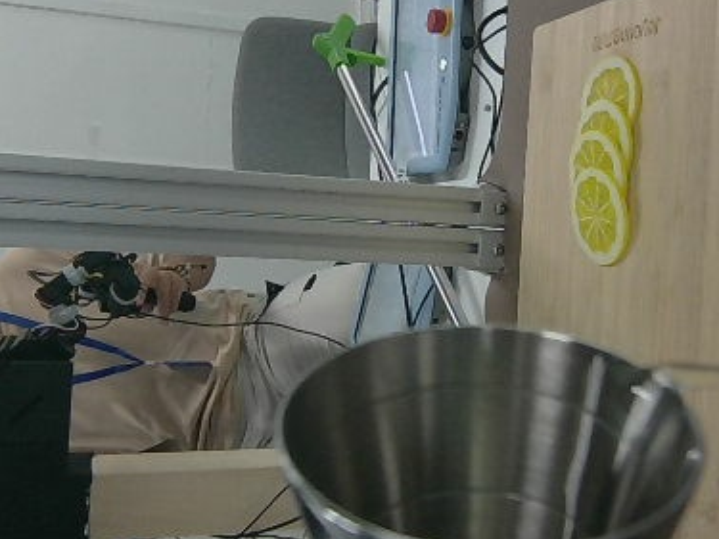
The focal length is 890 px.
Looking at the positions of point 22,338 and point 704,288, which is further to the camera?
point 22,338

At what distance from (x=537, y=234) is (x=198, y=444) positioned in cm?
122.1

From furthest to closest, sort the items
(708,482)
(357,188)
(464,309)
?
(464,309), (357,188), (708,482)

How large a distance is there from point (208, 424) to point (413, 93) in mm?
843

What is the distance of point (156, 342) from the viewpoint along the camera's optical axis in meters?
1.715

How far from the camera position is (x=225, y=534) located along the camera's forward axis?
50.94 inches

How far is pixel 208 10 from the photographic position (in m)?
2.565

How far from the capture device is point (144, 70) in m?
2.524

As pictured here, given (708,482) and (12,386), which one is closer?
(708,482)

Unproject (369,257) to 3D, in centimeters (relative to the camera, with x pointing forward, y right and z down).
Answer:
(66.7, 0.7, -0.9)

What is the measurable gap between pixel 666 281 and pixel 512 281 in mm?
201

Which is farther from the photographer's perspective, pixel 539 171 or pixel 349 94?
pixel 349 94

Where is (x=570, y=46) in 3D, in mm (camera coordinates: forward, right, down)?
(580, 140, -148)

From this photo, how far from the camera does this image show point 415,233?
2.207 feet

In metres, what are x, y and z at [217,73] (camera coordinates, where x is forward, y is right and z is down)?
(2.586, -0.413, -0.570)

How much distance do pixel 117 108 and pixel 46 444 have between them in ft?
4.878

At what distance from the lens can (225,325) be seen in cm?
173.0

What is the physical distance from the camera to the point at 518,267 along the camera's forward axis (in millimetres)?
665

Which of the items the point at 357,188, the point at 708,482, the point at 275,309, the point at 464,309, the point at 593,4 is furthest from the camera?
the point at 275,309

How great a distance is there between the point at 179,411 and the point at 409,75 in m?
0.875

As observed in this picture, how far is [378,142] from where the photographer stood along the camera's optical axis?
1.166m

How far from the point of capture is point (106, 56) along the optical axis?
8.176 feet

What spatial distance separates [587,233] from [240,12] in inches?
87.95
